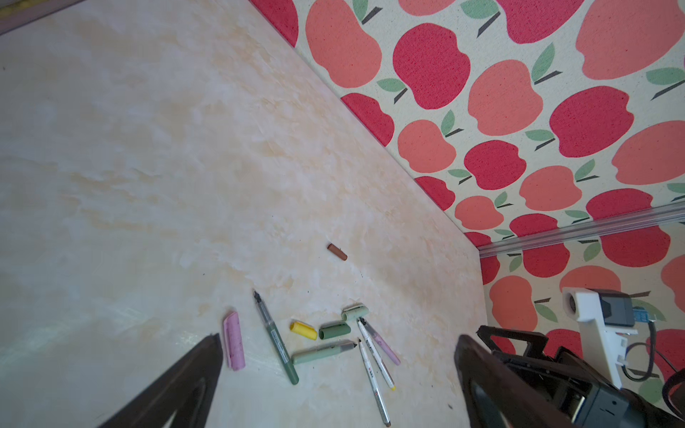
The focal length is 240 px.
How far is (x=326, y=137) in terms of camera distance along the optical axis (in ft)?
1.685

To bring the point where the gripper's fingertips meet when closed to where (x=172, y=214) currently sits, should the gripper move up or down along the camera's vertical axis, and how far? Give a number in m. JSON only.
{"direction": "up", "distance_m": 0.045}

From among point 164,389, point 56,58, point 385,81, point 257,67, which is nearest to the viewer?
point 164,389

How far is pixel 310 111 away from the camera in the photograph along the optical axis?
0.503 m

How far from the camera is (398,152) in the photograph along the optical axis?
72.3cm

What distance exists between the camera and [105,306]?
222mm

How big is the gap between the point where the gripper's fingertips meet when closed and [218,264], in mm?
250

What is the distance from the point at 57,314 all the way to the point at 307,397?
0.275 metres

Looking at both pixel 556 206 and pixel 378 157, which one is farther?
pixel 556 206

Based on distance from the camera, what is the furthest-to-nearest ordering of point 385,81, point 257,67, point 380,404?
point 385,81 → point 257,67 → point 380,404

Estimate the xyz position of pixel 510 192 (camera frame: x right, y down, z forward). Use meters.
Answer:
(0.545, -0.048, 0.753)

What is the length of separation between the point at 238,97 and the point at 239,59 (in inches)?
3.09

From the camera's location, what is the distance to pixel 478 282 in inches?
32.84

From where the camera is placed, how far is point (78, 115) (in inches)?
9.82

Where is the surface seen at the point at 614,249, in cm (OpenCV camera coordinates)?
(81.6, 11.2, 70.3)

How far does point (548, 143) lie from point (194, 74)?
0.800 metres

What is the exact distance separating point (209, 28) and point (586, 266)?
3.665ft

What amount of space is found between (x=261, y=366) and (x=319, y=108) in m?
0.456

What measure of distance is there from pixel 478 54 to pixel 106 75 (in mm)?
633

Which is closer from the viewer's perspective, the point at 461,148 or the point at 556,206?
the point at 461,148

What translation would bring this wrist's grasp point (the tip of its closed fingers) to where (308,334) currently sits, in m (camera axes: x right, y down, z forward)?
(-0.039, 0.115, 0.246)

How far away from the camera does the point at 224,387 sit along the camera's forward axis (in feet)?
0.865

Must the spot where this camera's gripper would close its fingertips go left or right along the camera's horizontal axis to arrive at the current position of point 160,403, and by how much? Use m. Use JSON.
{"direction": "left", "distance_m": 0.047}

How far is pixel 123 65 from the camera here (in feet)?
0.959

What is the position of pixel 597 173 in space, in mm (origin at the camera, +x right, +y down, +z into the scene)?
(703, -89, 647)

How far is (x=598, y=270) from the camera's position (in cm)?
70.6

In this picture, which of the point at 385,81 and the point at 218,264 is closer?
the point at 218,264
